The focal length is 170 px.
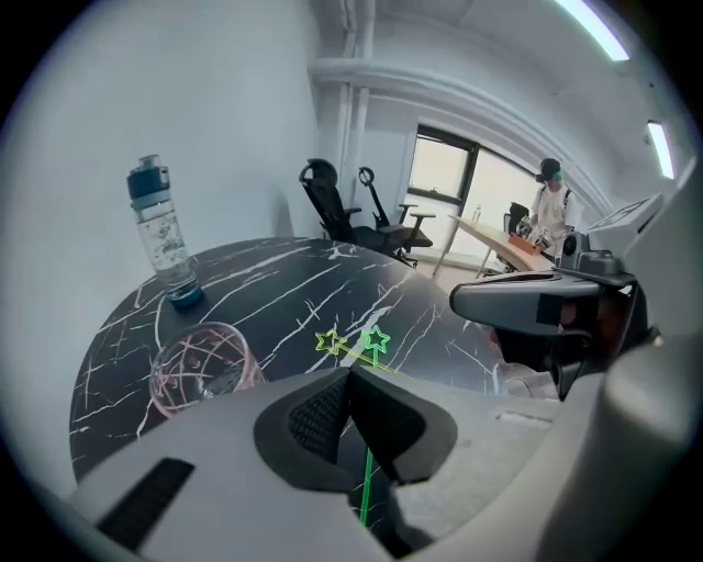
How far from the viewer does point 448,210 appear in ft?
6.923

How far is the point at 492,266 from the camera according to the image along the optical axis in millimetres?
2156

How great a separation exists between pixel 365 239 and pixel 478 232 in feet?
3.197

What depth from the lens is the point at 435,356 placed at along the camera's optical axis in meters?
0.226

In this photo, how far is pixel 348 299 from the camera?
0.318 metres

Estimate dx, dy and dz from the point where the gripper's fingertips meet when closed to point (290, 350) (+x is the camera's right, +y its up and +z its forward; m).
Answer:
(-0.088, -0.037, 0.102)

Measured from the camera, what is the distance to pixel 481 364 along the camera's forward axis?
0.212 m

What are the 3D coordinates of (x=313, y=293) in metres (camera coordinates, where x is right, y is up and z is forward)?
(-0.069, -0.018, 0.318)

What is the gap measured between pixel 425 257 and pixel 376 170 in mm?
1340

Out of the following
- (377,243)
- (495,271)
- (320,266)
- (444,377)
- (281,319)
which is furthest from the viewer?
(495,271)

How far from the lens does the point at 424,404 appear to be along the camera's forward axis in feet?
0.177

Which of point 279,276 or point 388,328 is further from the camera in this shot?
point 279,276

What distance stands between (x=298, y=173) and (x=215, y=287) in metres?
1.463

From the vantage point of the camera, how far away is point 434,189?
200.7 cm

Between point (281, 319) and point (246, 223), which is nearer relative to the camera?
point (281, 319)

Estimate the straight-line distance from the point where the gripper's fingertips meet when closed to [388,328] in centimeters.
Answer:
16.6

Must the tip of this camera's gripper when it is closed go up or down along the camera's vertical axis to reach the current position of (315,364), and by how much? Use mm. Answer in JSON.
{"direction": "down", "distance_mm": 50}

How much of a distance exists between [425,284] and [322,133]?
2.064 meters

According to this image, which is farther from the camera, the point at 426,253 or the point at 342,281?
the point at 426,253

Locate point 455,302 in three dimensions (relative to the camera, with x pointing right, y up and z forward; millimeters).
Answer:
(81, -14, 114)

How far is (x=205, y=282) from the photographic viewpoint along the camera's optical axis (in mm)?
305

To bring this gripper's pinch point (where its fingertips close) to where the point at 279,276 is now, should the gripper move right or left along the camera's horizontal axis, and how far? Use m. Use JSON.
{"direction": "left", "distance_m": 0.164}

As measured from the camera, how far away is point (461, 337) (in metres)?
0.260

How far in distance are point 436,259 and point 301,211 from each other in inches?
75.73

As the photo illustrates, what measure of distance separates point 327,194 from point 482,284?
942mm

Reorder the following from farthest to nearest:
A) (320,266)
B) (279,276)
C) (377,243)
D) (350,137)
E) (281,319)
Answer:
(350,137)
(377,243)
(320,266)
(279,276)
(281,319)

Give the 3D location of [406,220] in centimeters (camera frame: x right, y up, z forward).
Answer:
(75.6, 84.7, 204.1)
